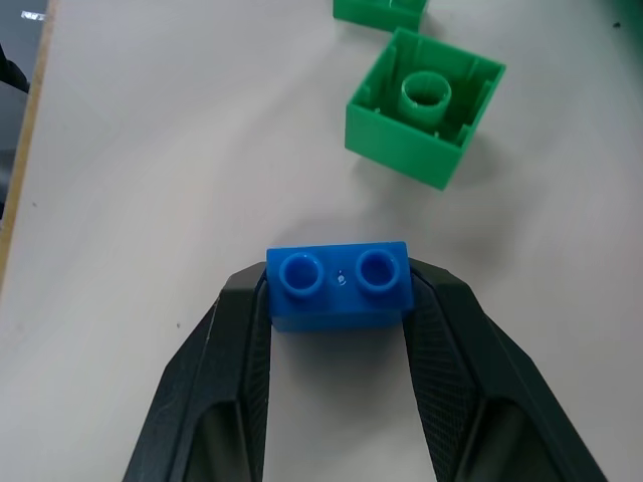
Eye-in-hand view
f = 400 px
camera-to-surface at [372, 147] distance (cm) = 12
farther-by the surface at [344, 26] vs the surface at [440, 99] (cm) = 3
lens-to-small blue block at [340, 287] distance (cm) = 9
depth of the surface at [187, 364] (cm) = 7
